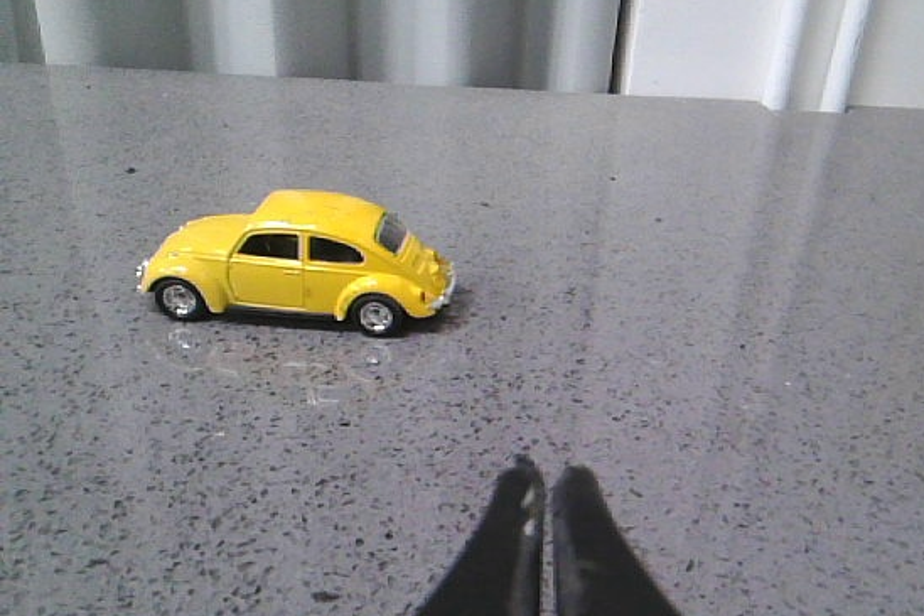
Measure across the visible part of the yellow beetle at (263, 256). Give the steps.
Real span ~ 10.5 cm
Edge pixels: (159, 248), (452, 271)
Span in the image = sqrt((452 - 159)**2 + (271 - 248)**2) = 294 px
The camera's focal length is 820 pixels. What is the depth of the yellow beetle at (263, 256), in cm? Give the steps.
Depth = focal length * real span / span in the image = 820 * 10.5 / 294 = 29.3 cm
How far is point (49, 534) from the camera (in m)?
0.204
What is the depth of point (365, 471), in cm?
23.3
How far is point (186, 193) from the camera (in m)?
0.403
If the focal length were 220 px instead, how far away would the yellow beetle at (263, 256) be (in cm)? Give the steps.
Depth = focal length * real span / span in the image = 220 * 10.5 / 294 = 7.9 cm
